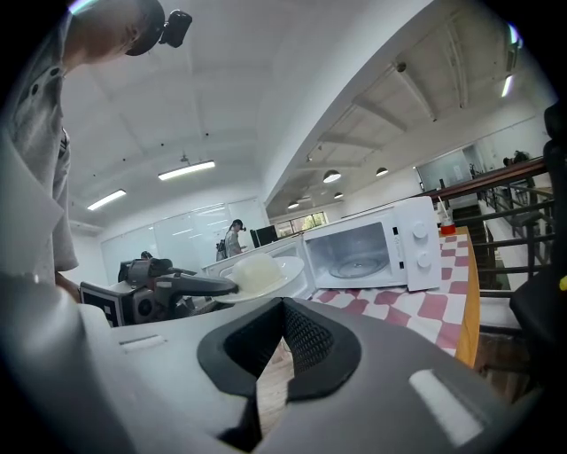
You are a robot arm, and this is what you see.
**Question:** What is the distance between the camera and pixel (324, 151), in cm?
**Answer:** 385.3

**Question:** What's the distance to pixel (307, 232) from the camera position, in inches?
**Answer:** 20.7

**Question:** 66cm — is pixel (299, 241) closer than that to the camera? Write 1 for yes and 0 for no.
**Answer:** 1

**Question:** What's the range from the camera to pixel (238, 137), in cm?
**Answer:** 295.7

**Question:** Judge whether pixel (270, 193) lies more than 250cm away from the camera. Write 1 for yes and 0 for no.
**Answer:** 1

